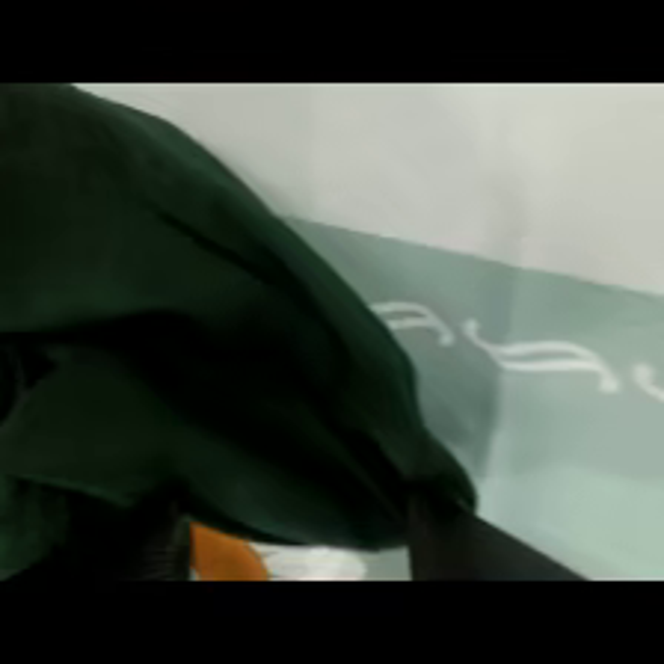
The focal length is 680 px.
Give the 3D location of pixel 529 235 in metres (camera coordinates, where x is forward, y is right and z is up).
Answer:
(0.134, 0.047, 0.026)

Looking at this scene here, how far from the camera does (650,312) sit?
0.129 metres

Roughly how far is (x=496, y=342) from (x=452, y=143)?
0.146 ft

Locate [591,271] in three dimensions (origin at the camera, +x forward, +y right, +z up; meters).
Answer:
(0.131, 0.058, 0.019)

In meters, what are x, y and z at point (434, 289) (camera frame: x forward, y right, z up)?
(0.153, 0.033, 0.018)

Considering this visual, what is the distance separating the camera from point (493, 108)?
0.413 ft

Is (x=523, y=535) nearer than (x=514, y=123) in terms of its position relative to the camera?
No

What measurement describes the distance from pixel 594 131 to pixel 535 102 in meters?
0.012

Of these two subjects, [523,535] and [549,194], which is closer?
[549,194]

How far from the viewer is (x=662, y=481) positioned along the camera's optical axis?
0.474 feet

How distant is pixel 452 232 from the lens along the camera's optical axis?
0.466 ft

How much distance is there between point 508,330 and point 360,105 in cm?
5.7

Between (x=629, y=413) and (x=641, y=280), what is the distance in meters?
0.030

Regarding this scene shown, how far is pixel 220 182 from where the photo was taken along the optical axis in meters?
0.165

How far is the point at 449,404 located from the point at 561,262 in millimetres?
47

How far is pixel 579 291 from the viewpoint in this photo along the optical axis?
13.4cm

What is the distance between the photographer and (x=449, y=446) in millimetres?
174

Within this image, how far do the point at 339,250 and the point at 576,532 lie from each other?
88 millimetres

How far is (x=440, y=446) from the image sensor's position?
0.174m

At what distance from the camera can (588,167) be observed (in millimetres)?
122
